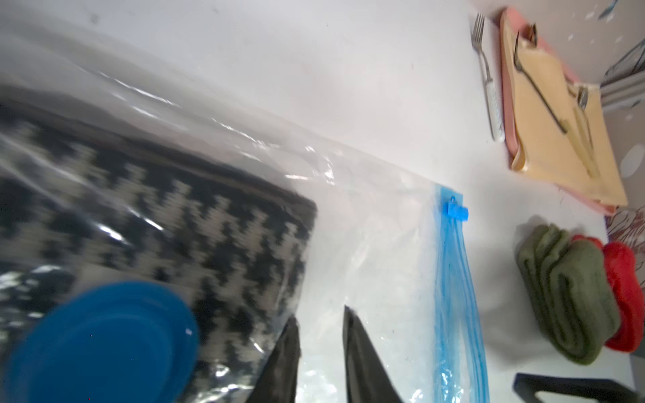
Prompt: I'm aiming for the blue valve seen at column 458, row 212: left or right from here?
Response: Right, judging by the image.

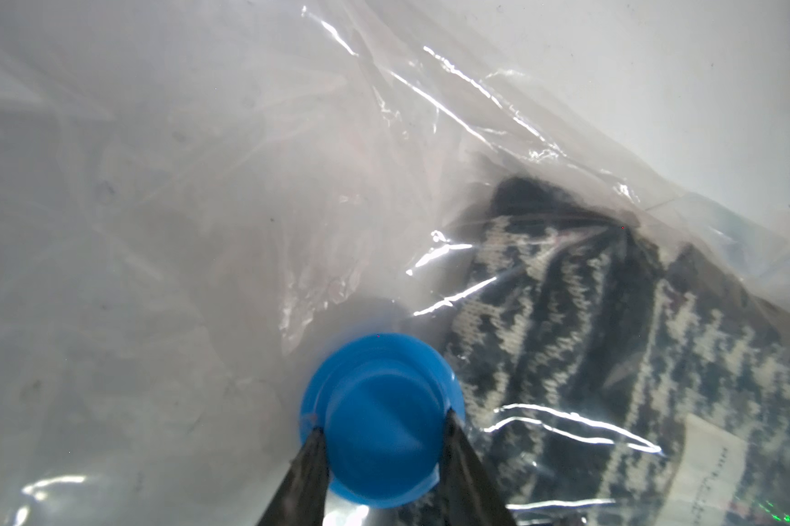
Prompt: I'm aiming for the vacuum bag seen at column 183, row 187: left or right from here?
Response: Left, judging by the image.

